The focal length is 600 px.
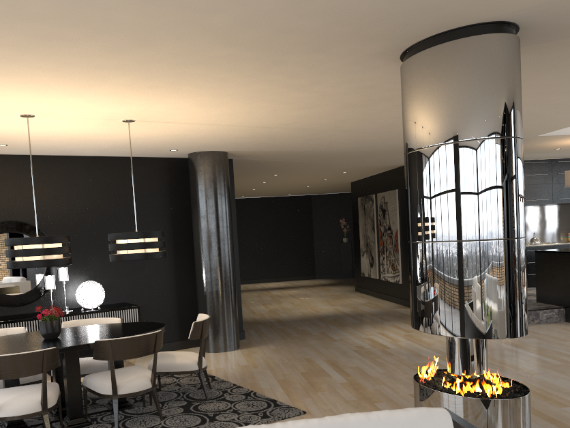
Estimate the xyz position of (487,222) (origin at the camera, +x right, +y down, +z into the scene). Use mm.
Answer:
(1190, 50, 3558)

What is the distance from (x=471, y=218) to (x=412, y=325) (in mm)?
902

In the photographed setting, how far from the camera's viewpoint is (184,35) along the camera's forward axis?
138 inches

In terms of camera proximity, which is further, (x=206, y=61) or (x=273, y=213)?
(x=273, y=213)

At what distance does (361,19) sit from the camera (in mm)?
3420

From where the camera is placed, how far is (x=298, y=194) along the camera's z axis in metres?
19.2

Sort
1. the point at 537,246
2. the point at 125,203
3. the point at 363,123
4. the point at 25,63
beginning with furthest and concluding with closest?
1. the point at 537,246
2. the point at 125,203
3. the point at 363,123
4. the point at 25,63

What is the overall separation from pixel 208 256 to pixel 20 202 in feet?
8.01

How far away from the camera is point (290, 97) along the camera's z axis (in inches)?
206

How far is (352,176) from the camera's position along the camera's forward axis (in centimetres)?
1351

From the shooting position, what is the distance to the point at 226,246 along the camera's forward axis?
8222 mm

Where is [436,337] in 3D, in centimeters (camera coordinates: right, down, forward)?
(213, 173, 834)

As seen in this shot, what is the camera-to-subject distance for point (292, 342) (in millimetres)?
8582

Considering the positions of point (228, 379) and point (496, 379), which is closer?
point (496, 379)

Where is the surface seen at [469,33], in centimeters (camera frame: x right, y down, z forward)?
(108, -105, 364)

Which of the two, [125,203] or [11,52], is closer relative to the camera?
[11,52]

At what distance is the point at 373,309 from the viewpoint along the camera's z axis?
11.6m

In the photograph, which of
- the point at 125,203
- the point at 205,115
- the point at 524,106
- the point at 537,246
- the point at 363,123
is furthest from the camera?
the point at 537,246

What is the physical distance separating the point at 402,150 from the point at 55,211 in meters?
5.09

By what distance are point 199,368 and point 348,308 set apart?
6618 millimetres

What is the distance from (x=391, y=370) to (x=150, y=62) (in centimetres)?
426

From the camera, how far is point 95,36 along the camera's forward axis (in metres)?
3.44

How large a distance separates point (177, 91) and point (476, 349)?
2.93m
